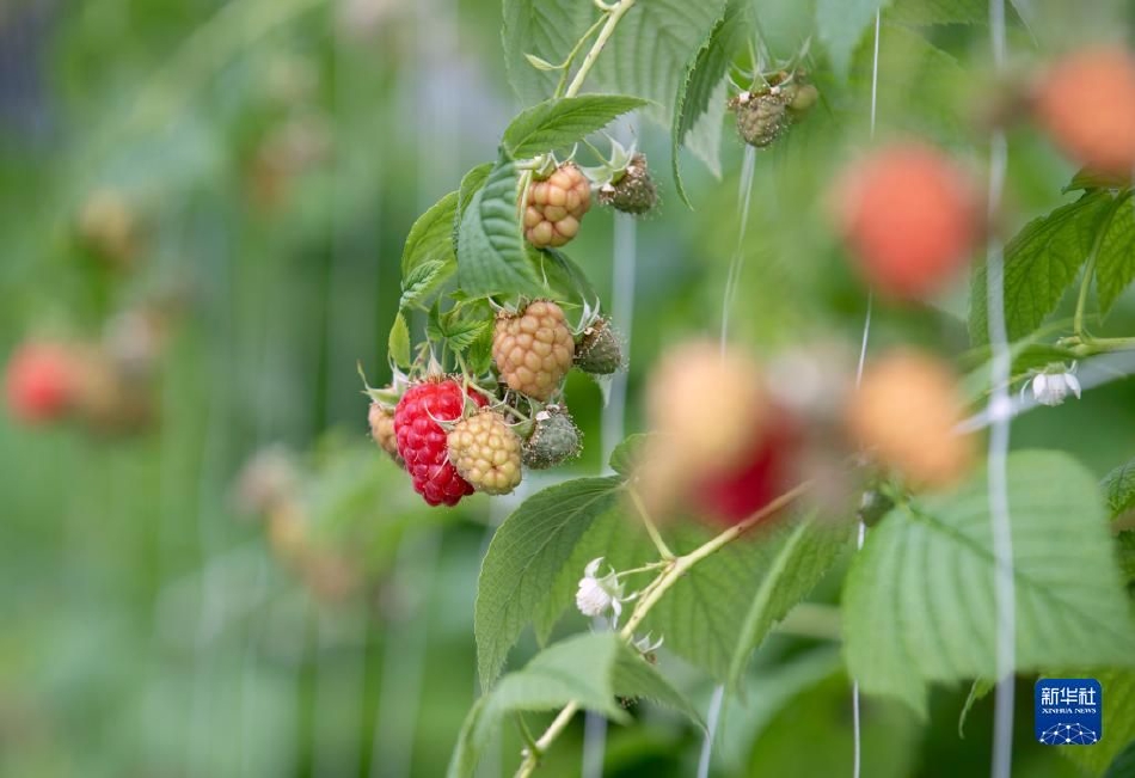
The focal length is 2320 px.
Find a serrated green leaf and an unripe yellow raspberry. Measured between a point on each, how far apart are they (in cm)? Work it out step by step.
Serrated green leaf: at (531, 562), depth ≈ 43.6 cm
Unripe yellow raspberry: at (912, 418), depth ≈ 32.8 cm
Gap in the image plane ≈ 6.2 cm
Depth gap = 43.6 - 32.8 = 10.8 cm
Distance = sqrt(gap in the image plane^2 + depth gap^2) = sqrt(6.2^2 + 10.8^2) = 12.5 cm
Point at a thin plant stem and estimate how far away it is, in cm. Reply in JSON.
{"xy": [650, 525], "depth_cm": 41.3}
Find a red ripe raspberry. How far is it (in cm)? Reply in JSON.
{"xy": [908, 220], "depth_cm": 31.0}
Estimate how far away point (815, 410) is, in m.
0.33
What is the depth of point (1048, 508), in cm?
36.1
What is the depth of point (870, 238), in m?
0.31
